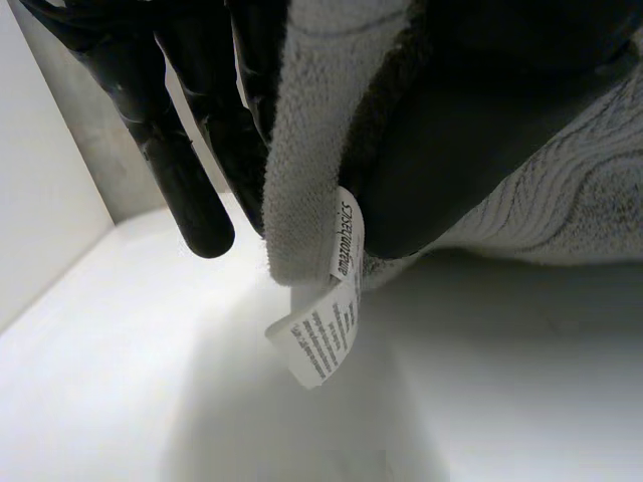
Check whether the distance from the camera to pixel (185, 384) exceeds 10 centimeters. Yes.
